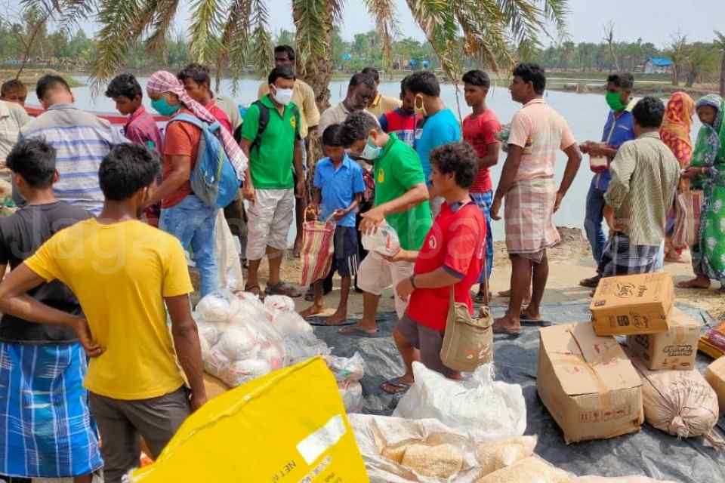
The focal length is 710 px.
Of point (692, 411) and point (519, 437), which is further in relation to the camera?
point (692, 411)

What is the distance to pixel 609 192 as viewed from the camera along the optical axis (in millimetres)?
4594

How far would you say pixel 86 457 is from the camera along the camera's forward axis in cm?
297

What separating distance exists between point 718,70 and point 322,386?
36.8 meters

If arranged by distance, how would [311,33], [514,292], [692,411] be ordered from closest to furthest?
[692,411] → [514,292] → [311,33]

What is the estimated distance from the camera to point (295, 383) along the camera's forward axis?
1777mm

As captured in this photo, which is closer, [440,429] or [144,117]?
[440,429]

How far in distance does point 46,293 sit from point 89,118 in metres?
1.66

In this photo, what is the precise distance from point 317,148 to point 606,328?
420 centimetres

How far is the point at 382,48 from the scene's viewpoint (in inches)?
297

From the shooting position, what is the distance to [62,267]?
233cm

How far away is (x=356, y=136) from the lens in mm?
4102

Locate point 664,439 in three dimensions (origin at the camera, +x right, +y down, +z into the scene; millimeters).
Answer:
(1546, 1013, 3617)

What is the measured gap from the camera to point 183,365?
8.23 ft

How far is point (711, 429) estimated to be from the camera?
3.56 meters

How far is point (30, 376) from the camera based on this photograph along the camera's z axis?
9.31 ft

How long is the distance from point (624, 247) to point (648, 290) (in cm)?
103

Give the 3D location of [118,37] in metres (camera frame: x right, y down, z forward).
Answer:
(-2.37, -1.98, 6.87)

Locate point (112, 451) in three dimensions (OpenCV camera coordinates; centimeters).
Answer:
(-91, 77, 259)

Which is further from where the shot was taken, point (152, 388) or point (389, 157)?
point (389, 157)

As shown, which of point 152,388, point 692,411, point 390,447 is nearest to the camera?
point 152,388

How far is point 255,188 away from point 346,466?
13.1 feet

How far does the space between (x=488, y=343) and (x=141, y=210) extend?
1.73 metres
